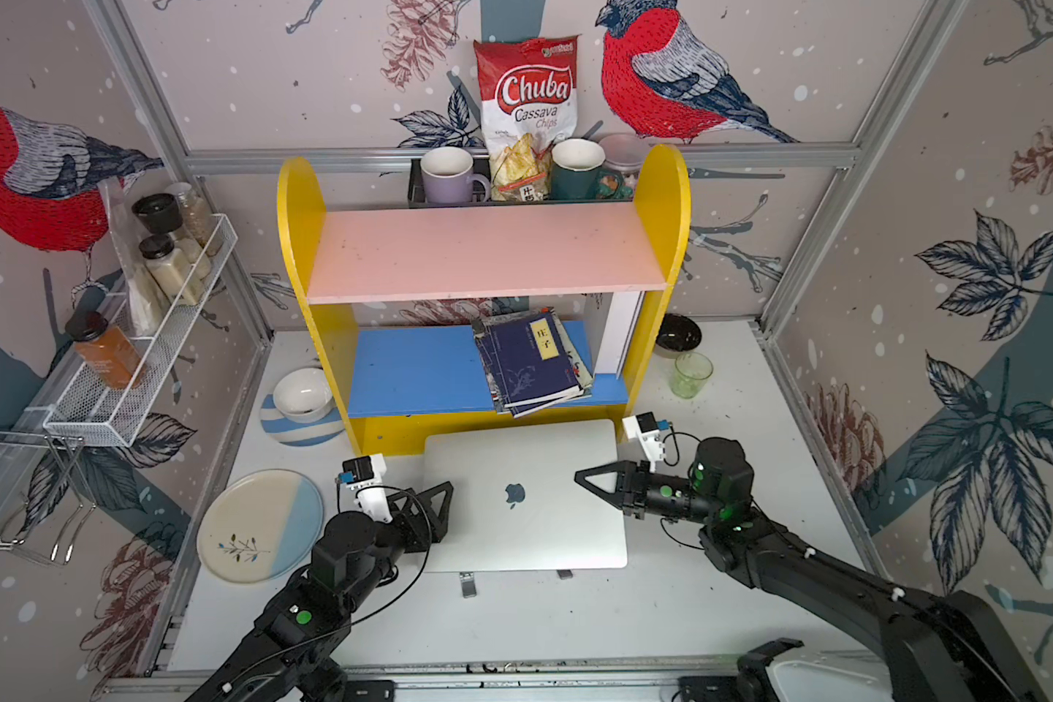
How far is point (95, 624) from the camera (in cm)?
76.0
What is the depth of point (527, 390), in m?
0.914
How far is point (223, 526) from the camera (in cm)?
92.3
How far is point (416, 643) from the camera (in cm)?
80.5
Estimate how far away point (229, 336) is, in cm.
113.8
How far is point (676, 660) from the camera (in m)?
0.811
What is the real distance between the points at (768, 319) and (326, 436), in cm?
102.2
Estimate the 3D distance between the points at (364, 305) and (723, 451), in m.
0.860
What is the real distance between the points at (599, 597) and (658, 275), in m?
0.512
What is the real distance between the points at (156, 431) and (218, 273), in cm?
29.0
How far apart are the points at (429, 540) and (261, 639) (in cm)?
21.9
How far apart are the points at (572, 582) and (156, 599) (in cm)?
69.2
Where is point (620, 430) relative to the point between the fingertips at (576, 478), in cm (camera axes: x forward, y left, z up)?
1.0, -6.5, 6.9
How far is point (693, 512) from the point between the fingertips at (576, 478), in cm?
16.2
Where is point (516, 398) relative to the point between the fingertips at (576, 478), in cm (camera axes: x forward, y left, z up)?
12.2, 8.3, 11.0
